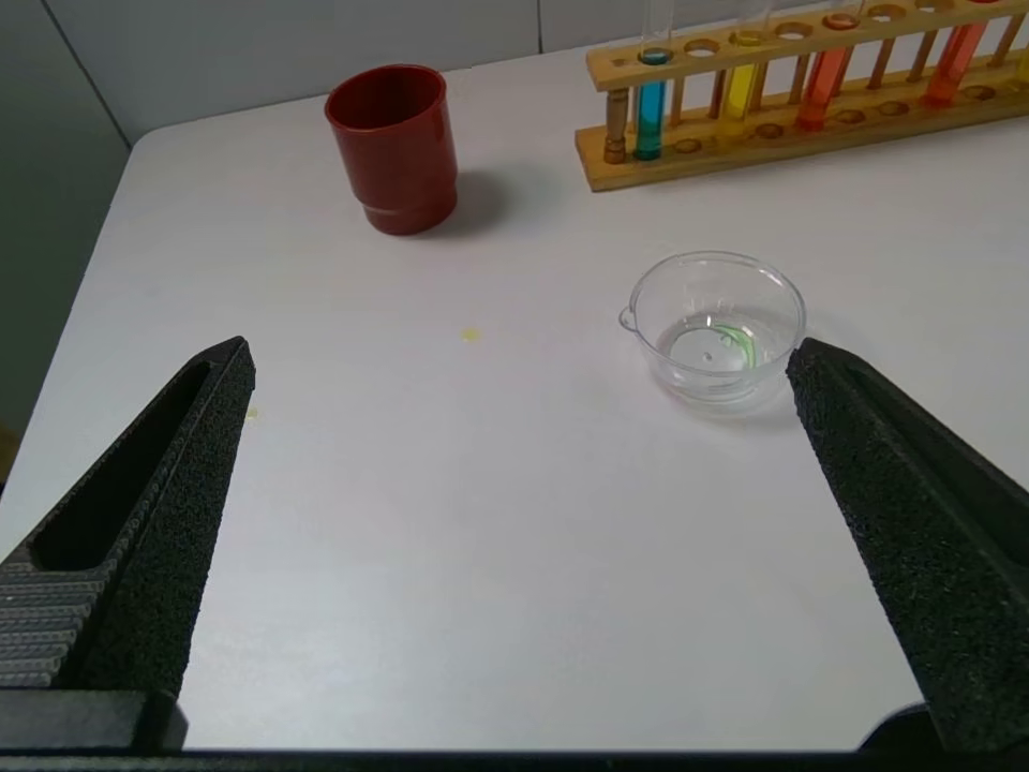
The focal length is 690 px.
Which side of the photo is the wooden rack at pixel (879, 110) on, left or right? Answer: right
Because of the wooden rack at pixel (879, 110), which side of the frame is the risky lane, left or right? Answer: right
